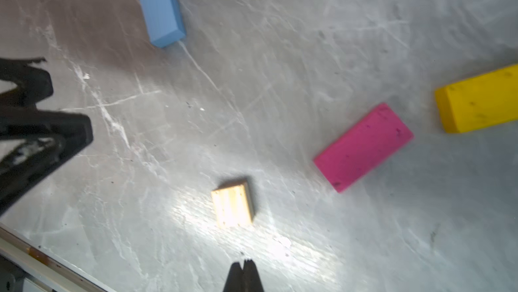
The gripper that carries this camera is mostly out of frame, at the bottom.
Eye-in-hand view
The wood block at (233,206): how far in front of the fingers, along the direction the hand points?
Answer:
81 millimetres
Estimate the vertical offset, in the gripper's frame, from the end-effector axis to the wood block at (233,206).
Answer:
down by 34 millimetres
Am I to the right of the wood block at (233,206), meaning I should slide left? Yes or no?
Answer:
yes
